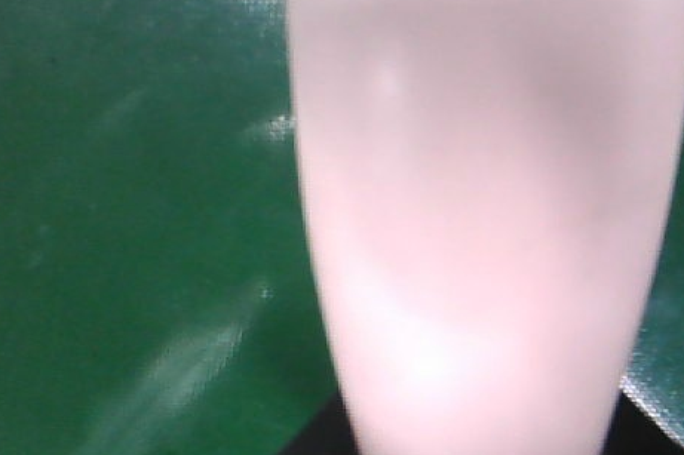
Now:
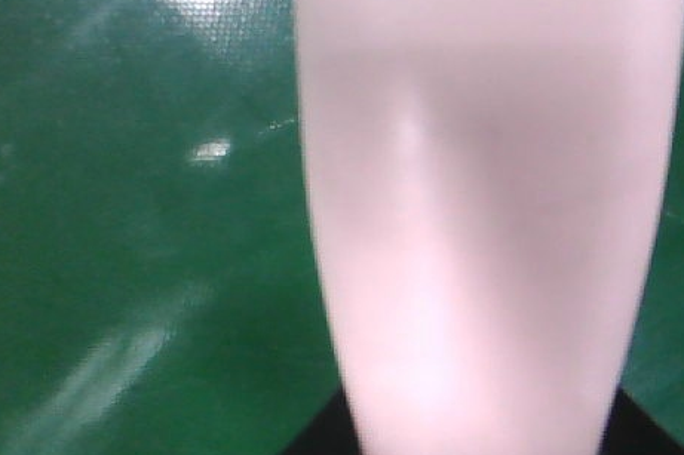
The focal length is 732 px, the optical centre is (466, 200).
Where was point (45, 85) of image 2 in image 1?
[82, 163]
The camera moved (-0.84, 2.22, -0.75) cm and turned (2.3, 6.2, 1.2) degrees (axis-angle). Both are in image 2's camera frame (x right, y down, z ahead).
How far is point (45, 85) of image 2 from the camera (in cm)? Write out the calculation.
Match in image 1: (82, 163)
Lens distortion: small
With the camera's turn undone = (82, 163) rotated by (-2.3, -6.2, -1.2) degrees = (-25, 200)
Disparity in y = 200 - 85 = 115 px
Pixels from centre = 200 - 200 = 0 px
Depth = (focal length * move down - pixels from centre * move ahead) / disparity = (732 * 2.22 - 0 * (-0.75)) / 115 = (1625.04 - 0) / 115 = 1625.04 / 115 = 14.1 cm
